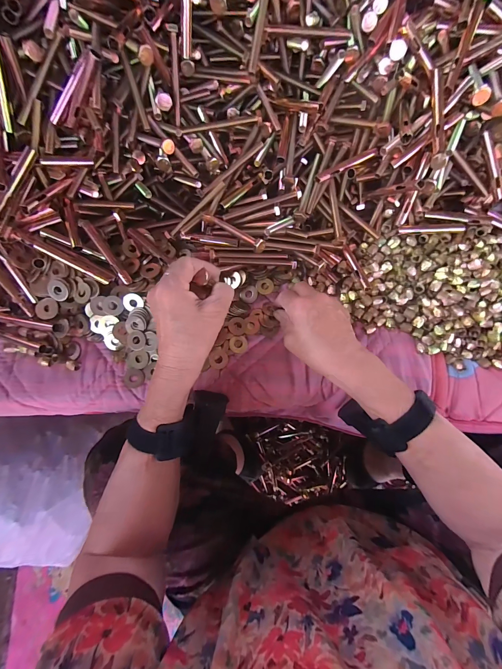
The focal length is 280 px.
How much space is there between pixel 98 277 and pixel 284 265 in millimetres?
239

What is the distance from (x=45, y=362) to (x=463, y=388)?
0.526 m

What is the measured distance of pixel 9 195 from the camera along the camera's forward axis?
310 mm

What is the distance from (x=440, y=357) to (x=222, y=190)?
355 mm

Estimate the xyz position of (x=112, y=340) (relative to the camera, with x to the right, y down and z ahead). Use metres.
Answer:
(-0.177, 0.007, 0.363)

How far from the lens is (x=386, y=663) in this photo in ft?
0.639

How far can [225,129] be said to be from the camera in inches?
15.12

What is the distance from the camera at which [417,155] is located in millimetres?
353

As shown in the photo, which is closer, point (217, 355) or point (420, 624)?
point (420, 624)

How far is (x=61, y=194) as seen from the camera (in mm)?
341

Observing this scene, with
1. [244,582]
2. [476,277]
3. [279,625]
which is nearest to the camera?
[279,625]

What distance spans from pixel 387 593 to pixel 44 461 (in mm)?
626

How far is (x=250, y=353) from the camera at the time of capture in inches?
14.60

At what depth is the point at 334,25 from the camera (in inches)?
13.21

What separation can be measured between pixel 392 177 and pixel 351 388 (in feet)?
0.940

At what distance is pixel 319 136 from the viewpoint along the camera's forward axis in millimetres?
372

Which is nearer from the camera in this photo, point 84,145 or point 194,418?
point 194,418

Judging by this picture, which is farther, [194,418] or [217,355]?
[217,355]

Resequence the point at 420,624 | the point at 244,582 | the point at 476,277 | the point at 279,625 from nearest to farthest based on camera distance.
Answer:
1. the point at 420,624
2. the point at 279,625
3. the point at 244,582
4. the point at 476,277

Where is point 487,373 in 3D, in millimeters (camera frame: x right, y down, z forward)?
(305, 50, 367)

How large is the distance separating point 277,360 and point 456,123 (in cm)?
34.6

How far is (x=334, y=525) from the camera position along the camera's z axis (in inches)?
13.75

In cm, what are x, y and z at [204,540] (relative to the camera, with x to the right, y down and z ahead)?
(-5.7, 25.4, 35.0)
